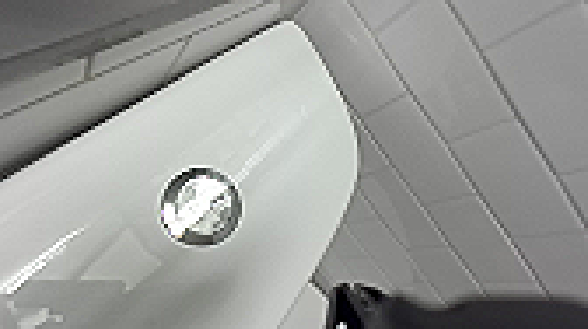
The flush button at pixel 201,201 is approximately 54 mm in width.
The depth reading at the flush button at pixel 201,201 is 225 mm.
